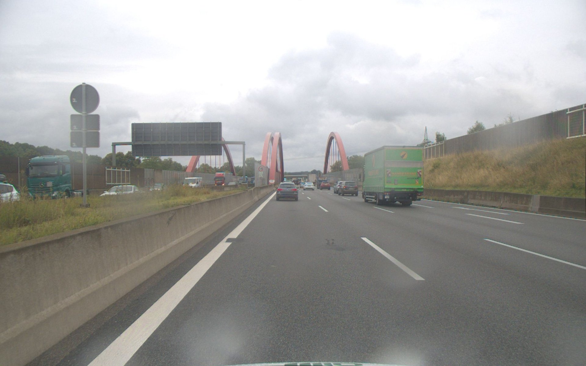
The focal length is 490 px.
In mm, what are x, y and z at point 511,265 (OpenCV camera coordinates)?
(4054, 1537, 9325)

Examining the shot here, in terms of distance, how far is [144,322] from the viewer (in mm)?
5324

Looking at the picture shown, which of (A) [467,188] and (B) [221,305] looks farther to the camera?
(A) [467,188]

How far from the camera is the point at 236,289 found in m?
6.99

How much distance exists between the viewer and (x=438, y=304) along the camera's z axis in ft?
20.5

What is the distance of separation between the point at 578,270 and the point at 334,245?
5.09m

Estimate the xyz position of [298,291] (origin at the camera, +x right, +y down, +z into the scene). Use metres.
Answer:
(0.01, 1.48, 6.88)

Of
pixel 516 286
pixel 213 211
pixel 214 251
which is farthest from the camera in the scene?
pixel 213 211

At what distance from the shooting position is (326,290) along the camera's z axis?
6.98 m

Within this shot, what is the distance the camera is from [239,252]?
35.1 ft

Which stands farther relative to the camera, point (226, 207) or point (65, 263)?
point (226, 207)

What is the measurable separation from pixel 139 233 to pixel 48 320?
3164mm

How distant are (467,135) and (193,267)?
59304mm

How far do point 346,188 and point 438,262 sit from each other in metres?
45.2

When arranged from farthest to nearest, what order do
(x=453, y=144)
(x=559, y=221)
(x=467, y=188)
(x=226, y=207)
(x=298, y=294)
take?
(x=453, y=144) → (x=467, y=188) → (x=559, y=221) → (x=226, y=207) → (x=298, y=294)

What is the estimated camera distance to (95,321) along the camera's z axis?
17.6 ft

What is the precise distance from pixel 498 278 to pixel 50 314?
6609mm

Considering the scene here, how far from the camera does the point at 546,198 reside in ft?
89.1

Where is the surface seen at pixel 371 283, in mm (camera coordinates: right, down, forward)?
(1137, 1511, 7574)

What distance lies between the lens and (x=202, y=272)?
827 cm

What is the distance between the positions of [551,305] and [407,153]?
81.3ft

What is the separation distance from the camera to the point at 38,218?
776cm

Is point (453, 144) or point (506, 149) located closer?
point (506, 149)
